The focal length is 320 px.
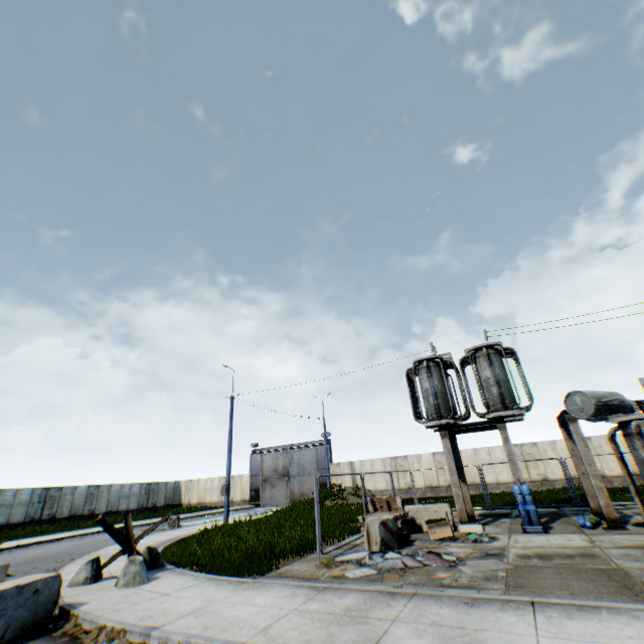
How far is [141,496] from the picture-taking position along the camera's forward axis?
3903 centimetres

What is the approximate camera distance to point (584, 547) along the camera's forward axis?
8.19 m

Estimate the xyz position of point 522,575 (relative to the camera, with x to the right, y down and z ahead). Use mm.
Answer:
(4084, 5149, 6551)

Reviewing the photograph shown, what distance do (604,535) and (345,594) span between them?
8.29 metres

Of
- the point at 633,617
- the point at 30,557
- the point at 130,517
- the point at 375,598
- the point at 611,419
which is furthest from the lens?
the point at 30,557

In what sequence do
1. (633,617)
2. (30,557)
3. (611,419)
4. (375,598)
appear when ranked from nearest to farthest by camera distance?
(633,617), (375,598), (611,419), (30,557)

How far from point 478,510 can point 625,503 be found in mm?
6124

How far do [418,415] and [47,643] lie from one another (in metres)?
13.1

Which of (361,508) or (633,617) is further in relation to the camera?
(361,508)

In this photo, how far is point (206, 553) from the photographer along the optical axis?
10727 mm

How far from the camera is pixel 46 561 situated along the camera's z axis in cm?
1342

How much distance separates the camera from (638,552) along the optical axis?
7402 mm

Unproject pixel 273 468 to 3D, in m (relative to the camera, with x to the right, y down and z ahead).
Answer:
(-5.78, 17.35, 38.16)

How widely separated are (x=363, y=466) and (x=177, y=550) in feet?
79.6

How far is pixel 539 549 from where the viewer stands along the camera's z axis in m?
8.34

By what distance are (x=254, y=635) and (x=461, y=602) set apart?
3434 millimetres

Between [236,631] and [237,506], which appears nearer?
[236,631]

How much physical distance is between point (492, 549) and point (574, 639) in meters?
5.35

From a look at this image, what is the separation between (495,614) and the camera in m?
4.90

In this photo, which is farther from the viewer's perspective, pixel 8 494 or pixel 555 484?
pixel 8 494

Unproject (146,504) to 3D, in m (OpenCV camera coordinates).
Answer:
(-21.44, 22.30, 39.31)

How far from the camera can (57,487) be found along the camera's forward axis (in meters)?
32.2

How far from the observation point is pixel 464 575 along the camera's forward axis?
6840mm
